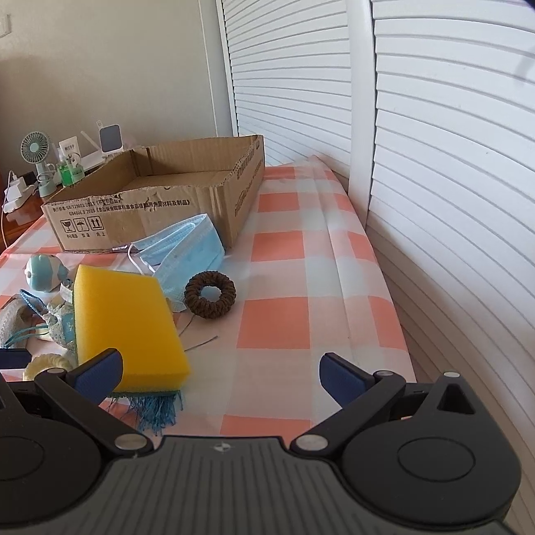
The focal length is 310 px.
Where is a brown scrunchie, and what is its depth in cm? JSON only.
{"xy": [208, 309], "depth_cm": 25.1}
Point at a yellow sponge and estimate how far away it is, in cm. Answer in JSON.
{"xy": [121, 311], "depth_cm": 19.8}
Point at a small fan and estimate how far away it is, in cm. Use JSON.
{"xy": [34, 147], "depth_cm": 75.0}
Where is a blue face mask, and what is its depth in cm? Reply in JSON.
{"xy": [187, 247], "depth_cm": 28.5}
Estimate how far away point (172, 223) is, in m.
0.322
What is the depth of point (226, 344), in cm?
23.5
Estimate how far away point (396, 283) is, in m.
0.385
